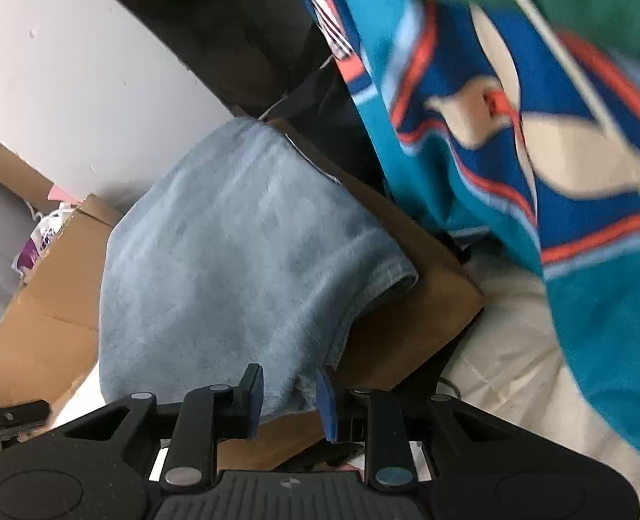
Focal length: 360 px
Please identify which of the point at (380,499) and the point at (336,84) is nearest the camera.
point at (380,499)
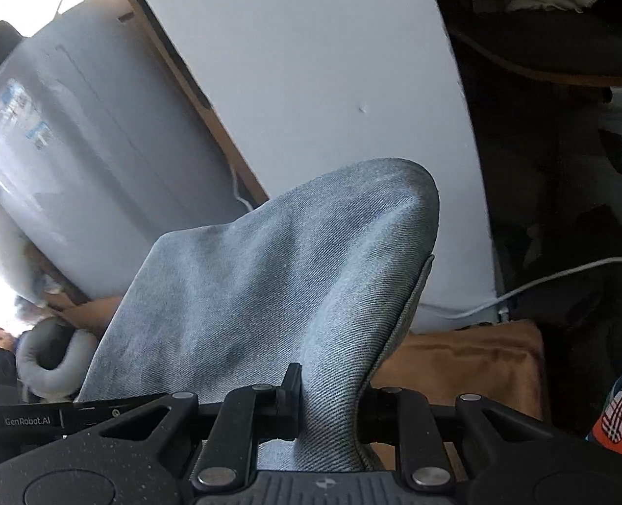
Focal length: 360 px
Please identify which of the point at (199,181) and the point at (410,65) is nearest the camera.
point at (410,65)
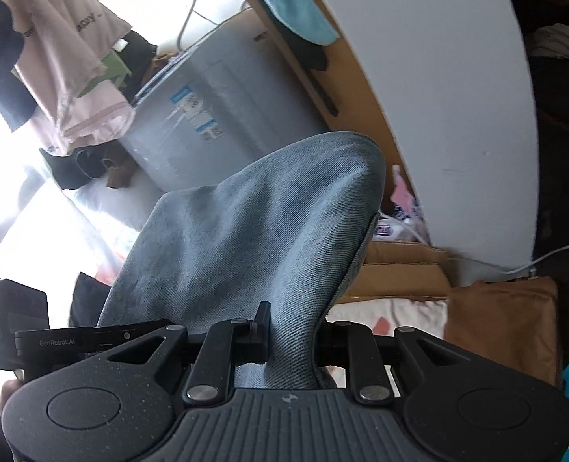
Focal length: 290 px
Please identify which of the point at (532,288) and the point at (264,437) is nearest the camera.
point at (264,437)
